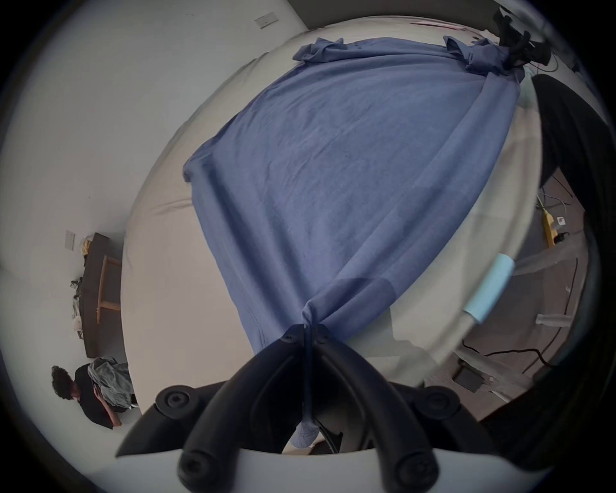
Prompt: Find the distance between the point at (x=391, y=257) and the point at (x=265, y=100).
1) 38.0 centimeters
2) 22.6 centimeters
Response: 1

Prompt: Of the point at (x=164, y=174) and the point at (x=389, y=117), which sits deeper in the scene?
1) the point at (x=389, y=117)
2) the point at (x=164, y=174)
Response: 2

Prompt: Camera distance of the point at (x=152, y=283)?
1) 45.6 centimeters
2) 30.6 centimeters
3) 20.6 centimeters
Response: 2

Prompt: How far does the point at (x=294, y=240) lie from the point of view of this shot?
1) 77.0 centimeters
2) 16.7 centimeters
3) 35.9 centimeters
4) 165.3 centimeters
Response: 2

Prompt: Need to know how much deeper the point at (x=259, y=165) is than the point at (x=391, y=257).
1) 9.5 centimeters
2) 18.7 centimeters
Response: 1

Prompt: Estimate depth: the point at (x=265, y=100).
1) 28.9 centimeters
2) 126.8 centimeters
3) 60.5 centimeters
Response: 1

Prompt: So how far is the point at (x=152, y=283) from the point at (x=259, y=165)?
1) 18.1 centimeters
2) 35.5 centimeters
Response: 2

